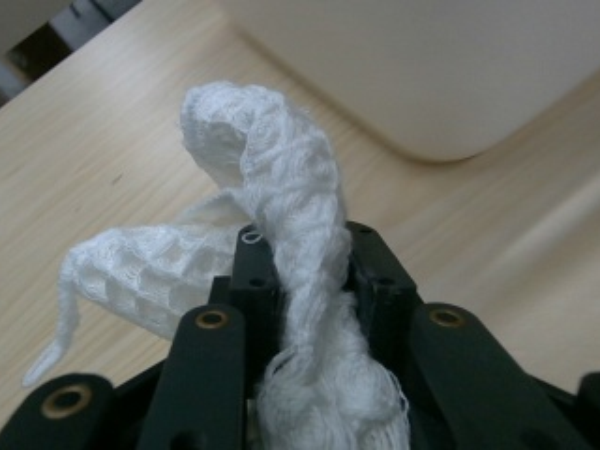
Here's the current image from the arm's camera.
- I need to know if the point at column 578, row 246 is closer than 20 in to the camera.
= yes
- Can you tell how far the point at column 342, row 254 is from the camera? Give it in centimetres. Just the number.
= 9.0
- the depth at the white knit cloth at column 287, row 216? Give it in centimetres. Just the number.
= 9.2
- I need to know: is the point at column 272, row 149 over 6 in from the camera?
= no
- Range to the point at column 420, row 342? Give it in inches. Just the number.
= 2.7
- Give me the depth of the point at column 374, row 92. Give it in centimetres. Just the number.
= 19.5
